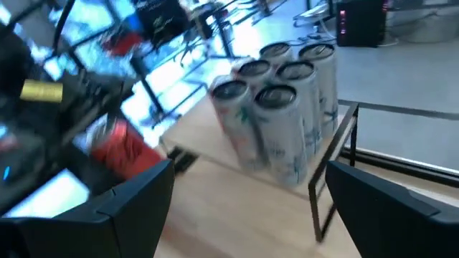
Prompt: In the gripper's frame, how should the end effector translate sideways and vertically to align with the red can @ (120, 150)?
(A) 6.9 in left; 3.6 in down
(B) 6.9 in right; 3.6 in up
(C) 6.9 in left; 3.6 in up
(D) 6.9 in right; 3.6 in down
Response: (A) 6.9 in left; 3.6 in down

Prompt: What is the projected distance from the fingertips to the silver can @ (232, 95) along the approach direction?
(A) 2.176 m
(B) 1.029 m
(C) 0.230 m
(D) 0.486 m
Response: (C) 0.230 m

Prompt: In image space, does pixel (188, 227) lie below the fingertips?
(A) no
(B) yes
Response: (B) yes

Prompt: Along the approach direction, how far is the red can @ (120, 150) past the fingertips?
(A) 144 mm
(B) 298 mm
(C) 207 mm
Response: (C) 207 mm

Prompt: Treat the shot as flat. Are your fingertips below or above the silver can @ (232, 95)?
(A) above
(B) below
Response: (B) below

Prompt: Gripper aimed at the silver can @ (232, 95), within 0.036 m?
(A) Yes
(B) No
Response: (A) Yes

